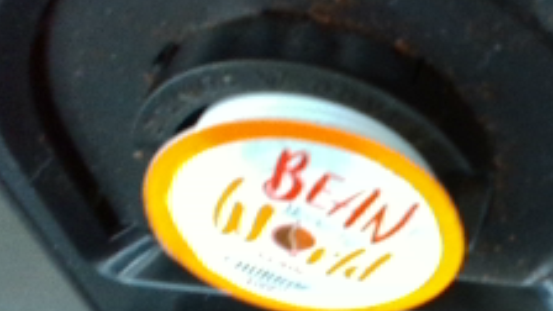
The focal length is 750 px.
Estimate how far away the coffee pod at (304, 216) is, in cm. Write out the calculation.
Actual size ≈ 5.0 cm
Edges: (151, 163), (457, 269)
Size in the image = sqrt((457 - 151)^2 + (269 - 163)^2) = 324 px
Depth = focal length * actual size / size in the image = 750 * 5.0 / 324 = 11.6 cm
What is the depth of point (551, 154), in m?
0.12
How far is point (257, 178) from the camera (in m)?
0.11
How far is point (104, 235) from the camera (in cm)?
15.5
